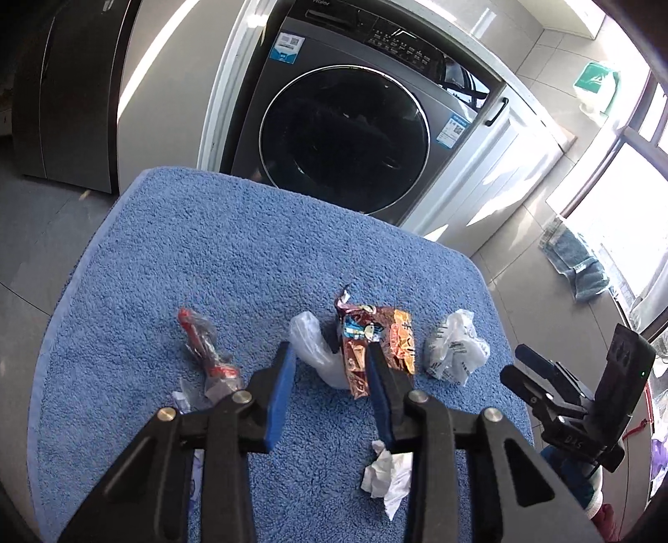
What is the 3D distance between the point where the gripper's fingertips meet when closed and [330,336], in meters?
0.092

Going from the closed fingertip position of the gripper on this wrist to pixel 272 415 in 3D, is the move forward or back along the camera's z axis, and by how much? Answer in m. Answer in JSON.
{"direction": "back", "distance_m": 0.063}

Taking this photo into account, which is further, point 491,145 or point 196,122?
point 491,145

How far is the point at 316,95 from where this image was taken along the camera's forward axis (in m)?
0.520

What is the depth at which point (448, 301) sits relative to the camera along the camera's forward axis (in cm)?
33.9

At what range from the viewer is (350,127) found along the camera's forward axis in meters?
0.591

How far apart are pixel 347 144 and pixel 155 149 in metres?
0.561

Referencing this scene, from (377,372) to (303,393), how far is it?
11.6 centimetres

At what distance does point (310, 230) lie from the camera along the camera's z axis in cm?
30.3

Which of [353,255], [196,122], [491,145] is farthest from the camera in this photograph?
[491,145]

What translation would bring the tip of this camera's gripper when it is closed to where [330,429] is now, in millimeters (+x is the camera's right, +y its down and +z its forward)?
(0, 78, 42)

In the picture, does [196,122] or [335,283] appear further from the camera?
[196,122]

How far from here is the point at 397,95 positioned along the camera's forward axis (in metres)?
0.509

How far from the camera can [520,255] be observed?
2.563 ft

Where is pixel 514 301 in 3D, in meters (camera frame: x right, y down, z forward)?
(0.679, 0.075, 0.769)

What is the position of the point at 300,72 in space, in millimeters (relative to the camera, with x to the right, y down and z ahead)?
(-75, -520, 477)

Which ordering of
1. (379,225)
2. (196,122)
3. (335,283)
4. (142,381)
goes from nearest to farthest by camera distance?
(142,381)
(335,283)
(379,225)
(196,122)

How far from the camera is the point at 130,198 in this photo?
215 mm

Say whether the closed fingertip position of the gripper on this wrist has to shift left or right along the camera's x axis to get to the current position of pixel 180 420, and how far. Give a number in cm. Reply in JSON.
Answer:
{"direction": "left", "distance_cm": 4.6}

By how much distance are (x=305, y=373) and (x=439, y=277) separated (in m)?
0.257

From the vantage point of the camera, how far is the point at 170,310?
6.92 inches

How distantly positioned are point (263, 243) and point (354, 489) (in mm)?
245

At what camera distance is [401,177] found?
704 mm

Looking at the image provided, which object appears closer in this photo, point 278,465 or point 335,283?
point 278,465

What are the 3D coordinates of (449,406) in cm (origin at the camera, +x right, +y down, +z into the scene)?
(12.8, 13.5, 23.1)

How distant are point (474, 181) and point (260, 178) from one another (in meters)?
0.716

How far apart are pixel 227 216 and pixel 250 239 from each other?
41 millimetres
